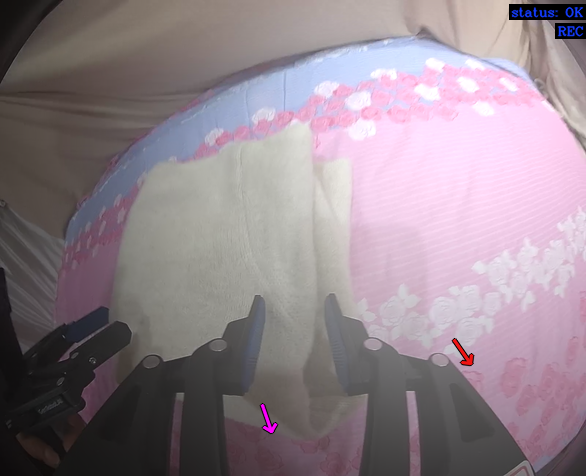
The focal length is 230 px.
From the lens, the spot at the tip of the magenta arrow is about 18.5 cm away.
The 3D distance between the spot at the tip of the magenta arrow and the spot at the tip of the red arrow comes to 21.8 cm.
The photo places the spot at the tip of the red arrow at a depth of 14.7 cm.
